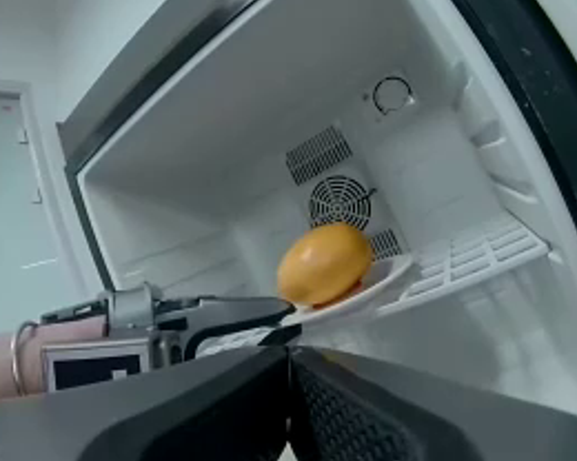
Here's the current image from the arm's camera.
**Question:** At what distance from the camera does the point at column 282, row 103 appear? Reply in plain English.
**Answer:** It's about 1.2 ft away.

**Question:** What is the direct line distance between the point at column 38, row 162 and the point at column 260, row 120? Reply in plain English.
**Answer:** Roughly 5.4 ft in a straight line.

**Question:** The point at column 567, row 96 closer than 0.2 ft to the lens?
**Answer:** No.

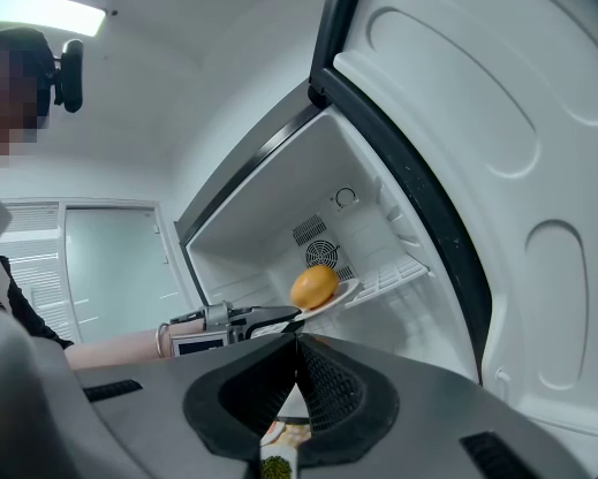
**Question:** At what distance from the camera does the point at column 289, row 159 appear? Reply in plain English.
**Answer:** It's about 0.8 ft away.

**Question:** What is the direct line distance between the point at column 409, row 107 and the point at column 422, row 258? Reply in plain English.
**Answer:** Roughly 0.6 ft in a straight line.

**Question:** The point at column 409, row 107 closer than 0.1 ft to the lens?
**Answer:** No.

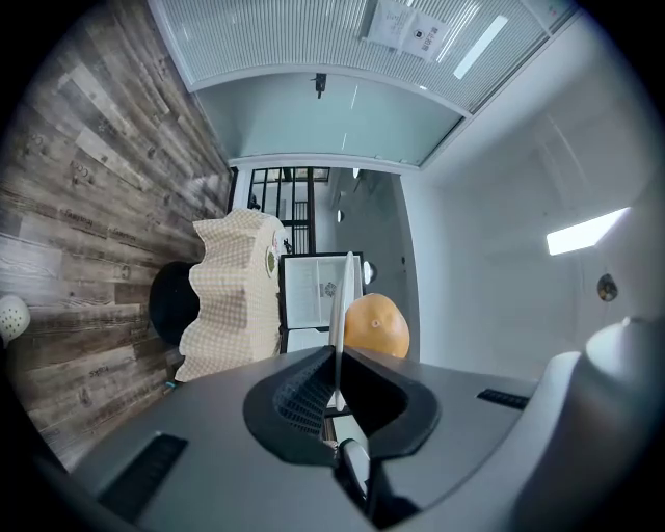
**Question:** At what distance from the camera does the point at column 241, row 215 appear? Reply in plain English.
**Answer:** It's about 2.1 ft away.

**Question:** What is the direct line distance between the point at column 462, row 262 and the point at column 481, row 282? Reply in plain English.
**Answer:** Roughly 1.7 ft in a straight line.

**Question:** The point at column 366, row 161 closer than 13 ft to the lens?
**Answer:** Yes.

